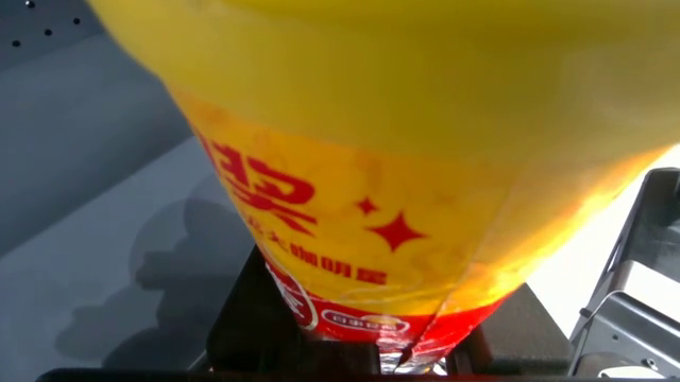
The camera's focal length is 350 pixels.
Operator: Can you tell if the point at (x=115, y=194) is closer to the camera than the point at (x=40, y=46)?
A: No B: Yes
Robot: B
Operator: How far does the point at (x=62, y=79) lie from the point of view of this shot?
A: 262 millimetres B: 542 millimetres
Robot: A
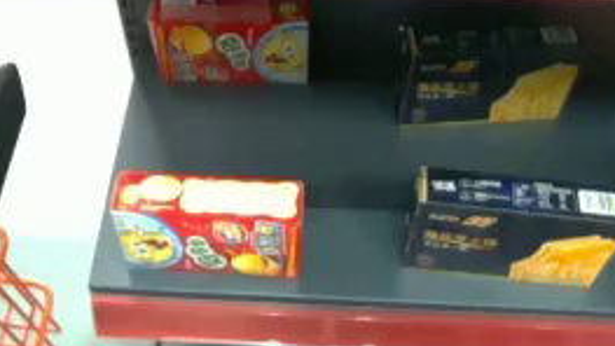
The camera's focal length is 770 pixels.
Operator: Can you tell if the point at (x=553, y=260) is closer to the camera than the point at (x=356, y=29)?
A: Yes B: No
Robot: A
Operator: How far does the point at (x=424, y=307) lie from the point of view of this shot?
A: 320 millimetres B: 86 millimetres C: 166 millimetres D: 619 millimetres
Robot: D
